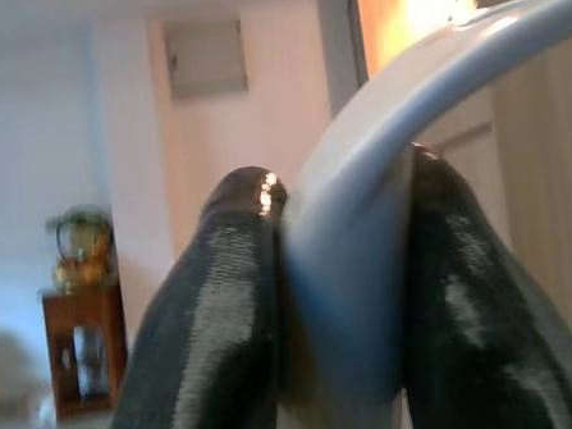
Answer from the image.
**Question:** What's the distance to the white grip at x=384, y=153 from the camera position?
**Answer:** Approximately 0.065 m

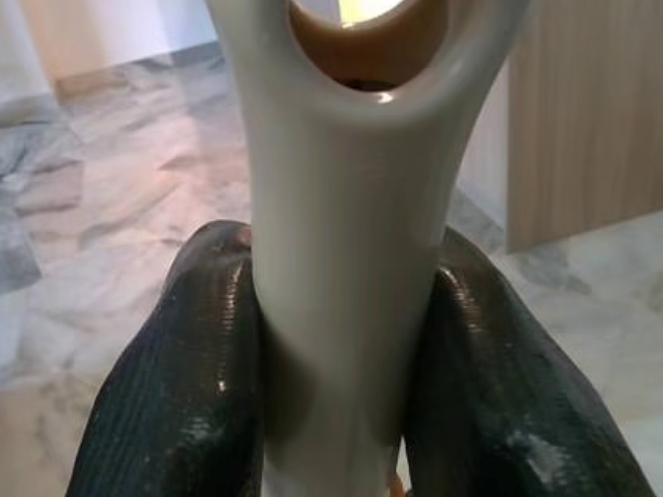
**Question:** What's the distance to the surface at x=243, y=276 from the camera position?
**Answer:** Approximately 0.072 m

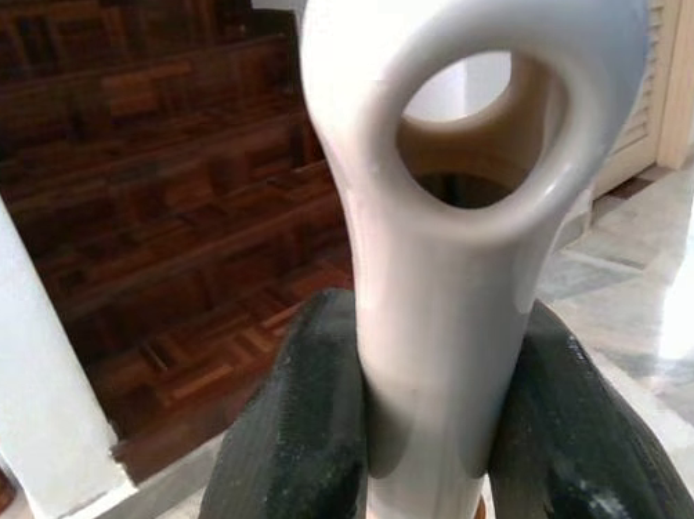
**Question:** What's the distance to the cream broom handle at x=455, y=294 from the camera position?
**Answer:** Approximately 0.058 m

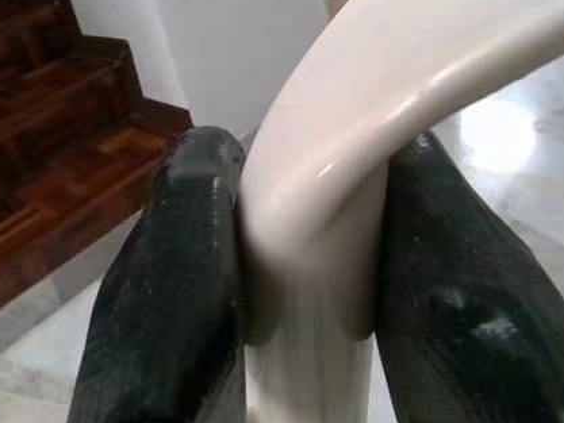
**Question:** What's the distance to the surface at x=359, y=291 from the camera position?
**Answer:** Approximately 0.072 m

